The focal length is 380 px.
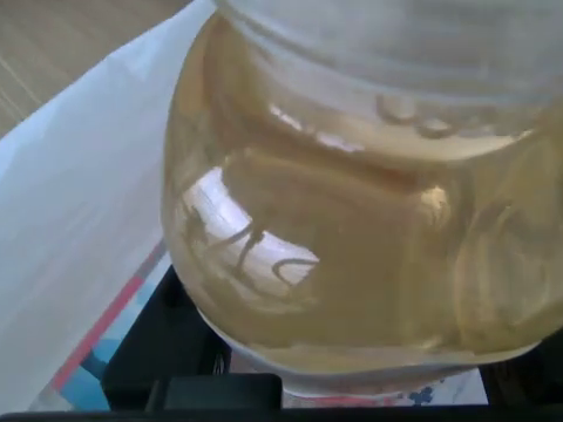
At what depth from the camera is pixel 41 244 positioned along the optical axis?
0.14 metres

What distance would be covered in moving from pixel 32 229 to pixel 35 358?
5.4cm

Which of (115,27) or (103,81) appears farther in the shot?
(115,27)

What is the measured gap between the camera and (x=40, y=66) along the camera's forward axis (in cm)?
36.0

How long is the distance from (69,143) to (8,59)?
31.5 cm

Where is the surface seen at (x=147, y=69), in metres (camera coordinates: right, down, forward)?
(-0.053, -0.057, 0.156)

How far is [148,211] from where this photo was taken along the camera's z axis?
167 millimetres

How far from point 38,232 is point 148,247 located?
4.6 cm

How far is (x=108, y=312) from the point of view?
163mm

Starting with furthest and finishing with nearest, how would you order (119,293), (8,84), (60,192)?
1. (8,84)
2. (119,293)
3. (60,192)

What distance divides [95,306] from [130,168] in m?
0.06

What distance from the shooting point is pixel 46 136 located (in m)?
0.13

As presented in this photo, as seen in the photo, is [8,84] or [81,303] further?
[8,84]

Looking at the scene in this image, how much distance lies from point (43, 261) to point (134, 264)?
3.7 cm

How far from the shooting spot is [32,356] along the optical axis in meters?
0.15

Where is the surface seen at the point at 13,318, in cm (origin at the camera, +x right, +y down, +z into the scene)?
(-9.5, 3.8, 14.3)

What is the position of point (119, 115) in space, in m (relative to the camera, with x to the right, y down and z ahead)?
(-0.061, -0.036, 0.149)

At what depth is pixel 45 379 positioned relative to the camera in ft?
0.49

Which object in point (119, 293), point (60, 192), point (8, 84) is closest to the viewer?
point (60, 192)

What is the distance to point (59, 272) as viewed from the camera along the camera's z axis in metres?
0.14

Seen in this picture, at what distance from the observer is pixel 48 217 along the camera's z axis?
136mm

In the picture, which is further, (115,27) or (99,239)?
(115,27)
